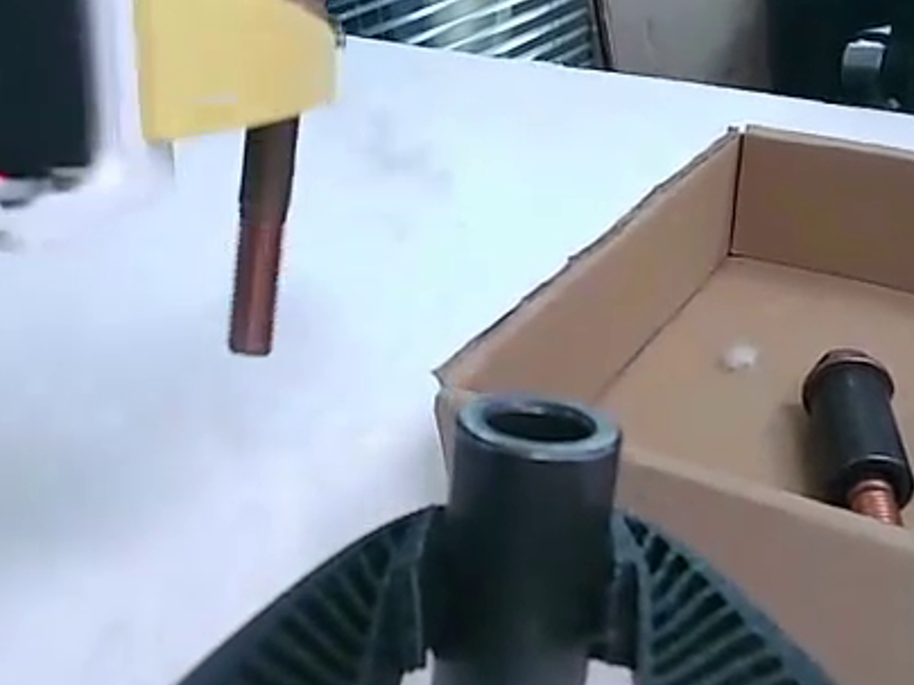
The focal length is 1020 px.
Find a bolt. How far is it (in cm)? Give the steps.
Position in the image: (847, 387)
Endpoints: (817, 448), (897, 430)
Size in the image = √((897 − 817)² + (448 − 430)²) = 82 px
Physical size ≈ 1.7 cm
Distance from the camera = focal length × physical size / size in the image = 1020 × 1.7 / 82 = 21.1 cm
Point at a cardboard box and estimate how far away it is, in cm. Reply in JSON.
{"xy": [795, 247], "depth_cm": 30.2}
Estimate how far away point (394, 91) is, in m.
0.51
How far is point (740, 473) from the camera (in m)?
0.23
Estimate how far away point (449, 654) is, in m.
0.12
